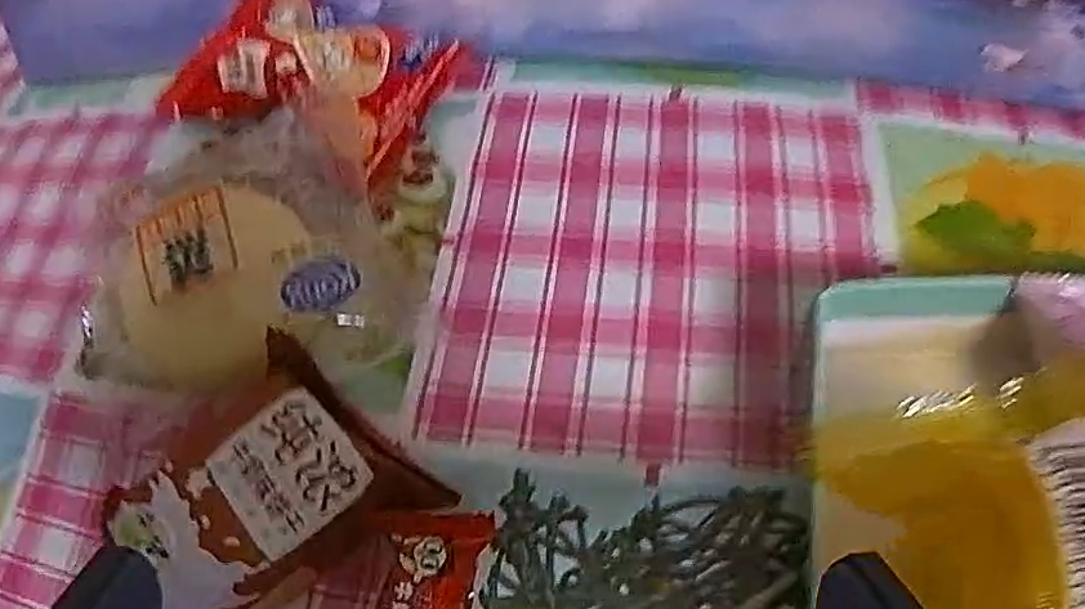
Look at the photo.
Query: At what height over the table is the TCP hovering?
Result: 54 millimeters
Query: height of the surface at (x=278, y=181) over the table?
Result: 46 millimeters
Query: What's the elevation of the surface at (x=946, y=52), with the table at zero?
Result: 16 millimeters
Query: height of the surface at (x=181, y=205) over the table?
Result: 47 millimeters
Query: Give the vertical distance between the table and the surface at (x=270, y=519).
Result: 24 millimeters
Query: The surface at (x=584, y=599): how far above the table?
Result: 0 millimeters
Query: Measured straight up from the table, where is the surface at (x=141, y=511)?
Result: 25 millimeters
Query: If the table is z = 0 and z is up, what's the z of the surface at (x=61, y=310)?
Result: 0 millimeters
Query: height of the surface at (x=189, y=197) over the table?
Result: 48 millimeters
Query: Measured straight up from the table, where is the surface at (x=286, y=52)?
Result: 46 millimeters
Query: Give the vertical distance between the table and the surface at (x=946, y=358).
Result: 15 millimeters
